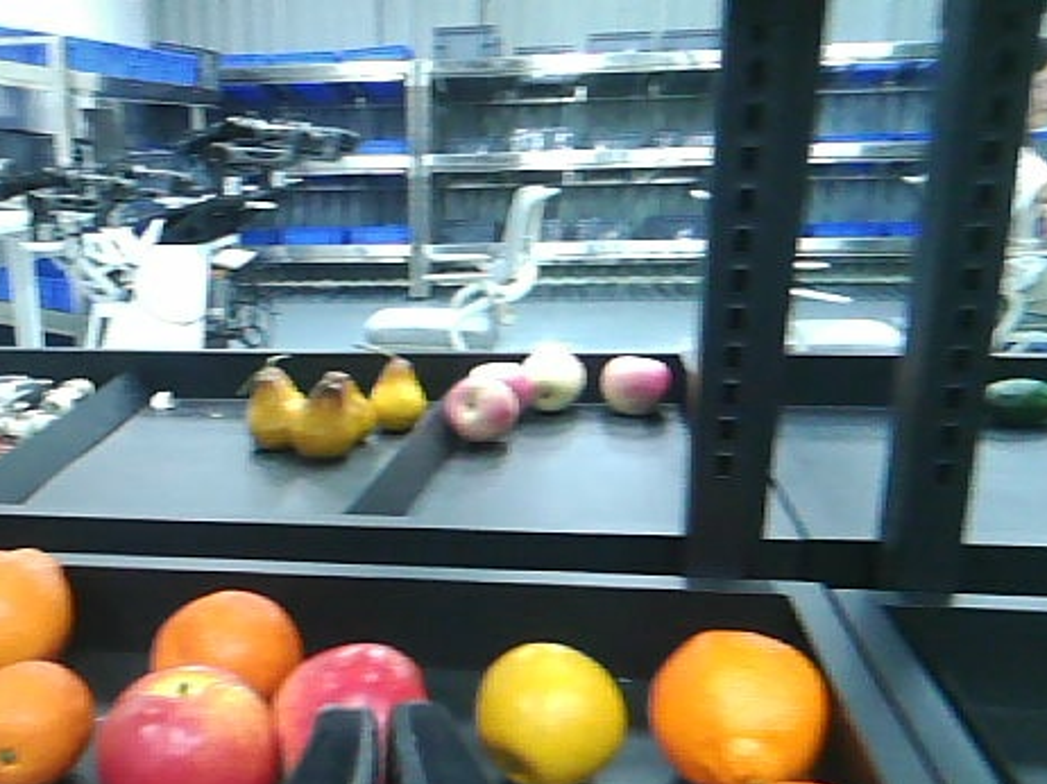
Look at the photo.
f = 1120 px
What width must the gripper clear to close on the lemon near column 551, row 714 (centimetres)? No need to be exact. Return JSON. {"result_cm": 8}
distance from camera to the lemon near column 551, row 714 (centimetres)? No need to be exact. Return JSON. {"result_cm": 61}
